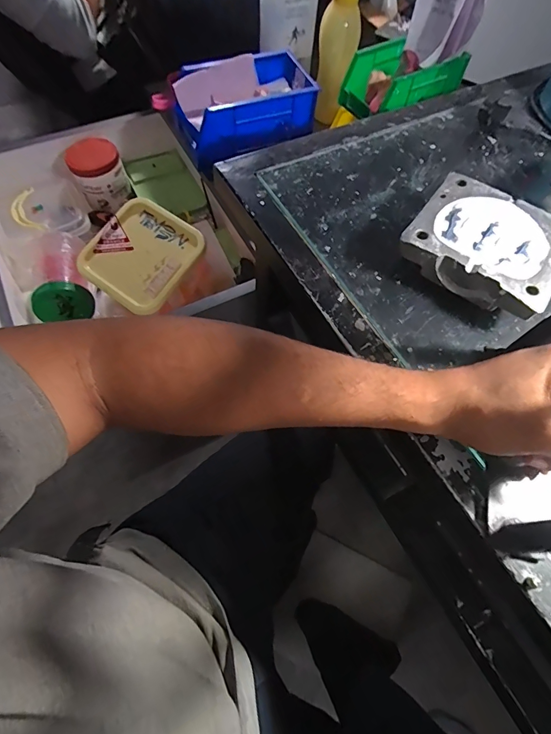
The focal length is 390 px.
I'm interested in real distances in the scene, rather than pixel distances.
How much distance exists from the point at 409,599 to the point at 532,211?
2.943ft

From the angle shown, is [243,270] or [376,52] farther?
[243,270]

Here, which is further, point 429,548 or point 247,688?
point 429,548

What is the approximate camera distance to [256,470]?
539mm

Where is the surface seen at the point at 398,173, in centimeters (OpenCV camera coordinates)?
(13.7, -21.5, 43.3)

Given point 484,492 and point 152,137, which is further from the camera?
point 152,137

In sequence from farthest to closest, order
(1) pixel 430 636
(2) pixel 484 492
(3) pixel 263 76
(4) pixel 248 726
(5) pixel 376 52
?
(1) pixel 430 636 → (3) pixel 263 76 → (5) pixel 376 52 → (4) pixel 248 726 → (2) pixel 484 492

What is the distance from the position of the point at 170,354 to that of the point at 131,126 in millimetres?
744

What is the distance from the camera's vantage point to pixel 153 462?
1.034 meters

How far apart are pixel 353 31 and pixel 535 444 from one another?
0.721 m

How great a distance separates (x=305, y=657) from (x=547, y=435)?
890 millimetres

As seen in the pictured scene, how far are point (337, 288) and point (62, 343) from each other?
231mm

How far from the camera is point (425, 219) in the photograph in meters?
0.346

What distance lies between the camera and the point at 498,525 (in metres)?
0.265

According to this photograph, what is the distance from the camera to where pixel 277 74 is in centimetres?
67.6

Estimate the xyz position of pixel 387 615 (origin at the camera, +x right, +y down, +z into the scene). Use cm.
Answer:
(26.6, 59.1, 92.6)

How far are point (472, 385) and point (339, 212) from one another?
0.236 metres

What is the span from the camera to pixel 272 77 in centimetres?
67.5

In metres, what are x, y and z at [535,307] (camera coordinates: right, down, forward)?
(0.207, -0.047, 0.312)

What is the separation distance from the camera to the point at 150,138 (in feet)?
2.686

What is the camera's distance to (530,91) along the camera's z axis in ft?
1.716

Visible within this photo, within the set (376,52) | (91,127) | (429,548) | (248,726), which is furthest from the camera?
(91,127)

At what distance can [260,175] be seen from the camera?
422 millimetres
